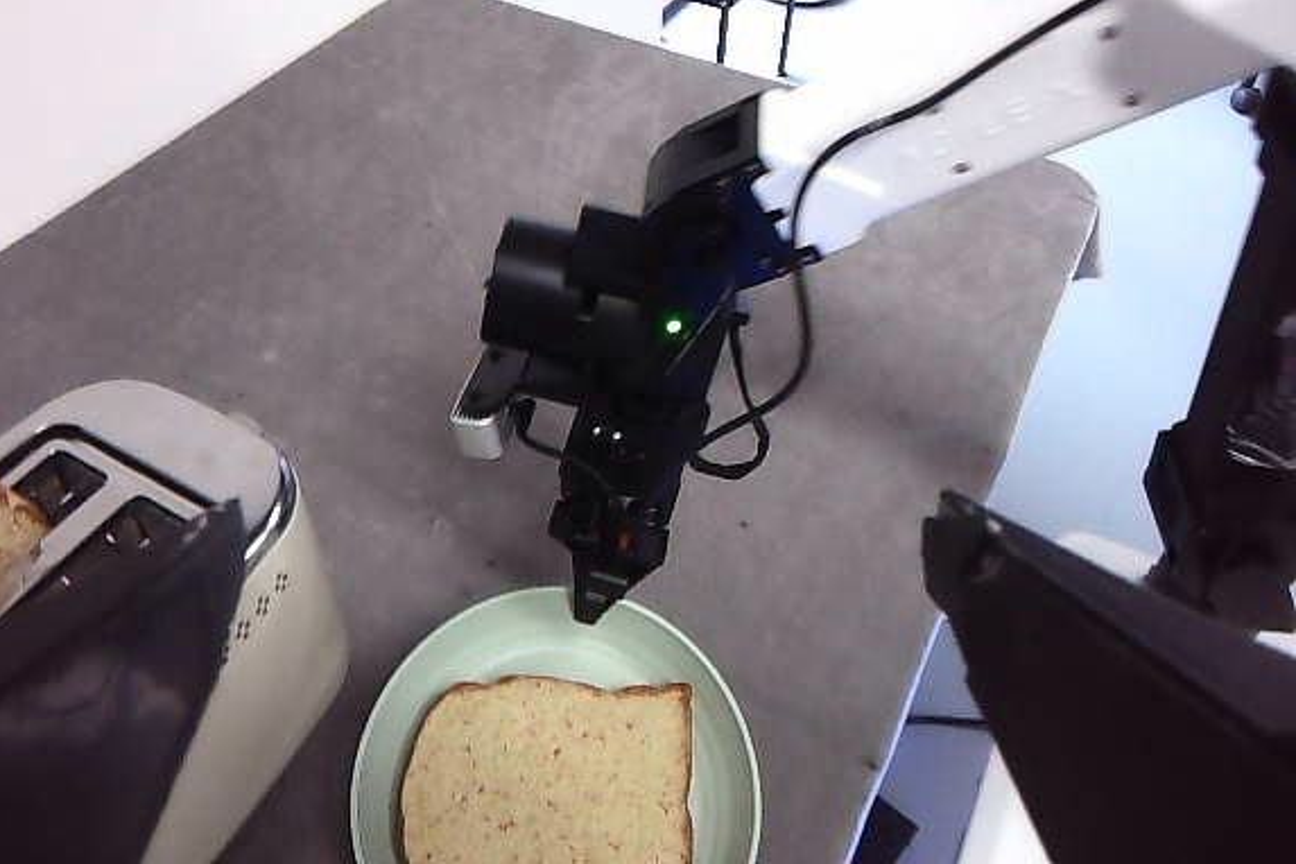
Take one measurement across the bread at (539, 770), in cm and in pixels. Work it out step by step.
Real span ≈ 14.7 cm
Edges: (408, 770), (690, 770)
Span in the image = 690 − 408 = 282 px
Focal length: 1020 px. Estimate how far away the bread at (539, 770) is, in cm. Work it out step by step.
Depth = focal length × real span ÷ span in the image = 1020 × 14.7 ÷ 282 = 53.2 cm
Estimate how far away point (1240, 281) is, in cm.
47.6
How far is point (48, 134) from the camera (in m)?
0.86
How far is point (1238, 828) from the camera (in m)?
0.05
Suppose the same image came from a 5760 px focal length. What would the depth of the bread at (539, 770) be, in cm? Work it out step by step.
Depth = focal length × real span ÷ span in the image = 5760 × 14.7 ÷ 282 = 300.3 cm
